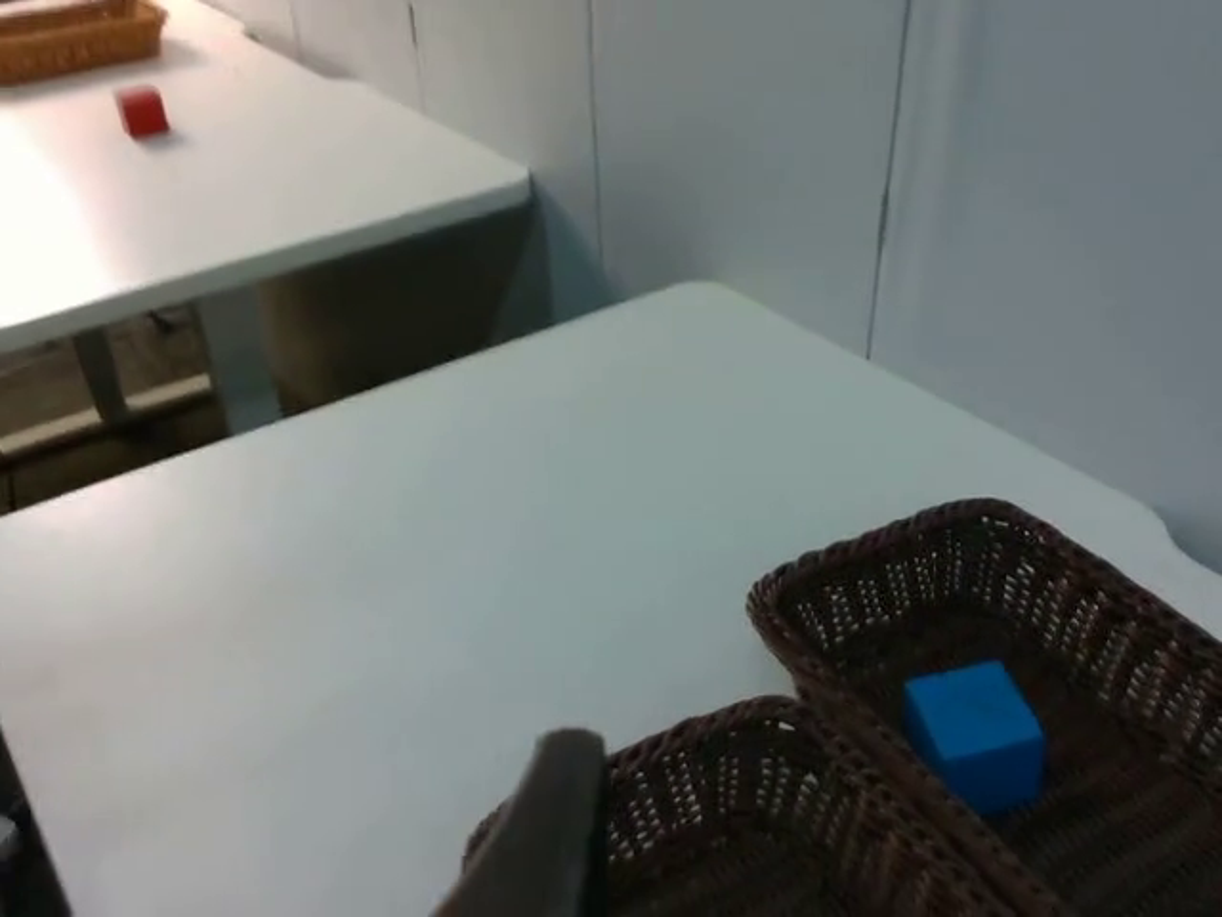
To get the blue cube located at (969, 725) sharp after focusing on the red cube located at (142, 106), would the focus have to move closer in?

yes

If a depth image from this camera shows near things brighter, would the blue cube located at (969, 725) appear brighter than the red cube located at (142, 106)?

yes

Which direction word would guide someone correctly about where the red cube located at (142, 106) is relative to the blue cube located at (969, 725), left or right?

left

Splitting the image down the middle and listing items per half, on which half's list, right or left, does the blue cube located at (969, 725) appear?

right

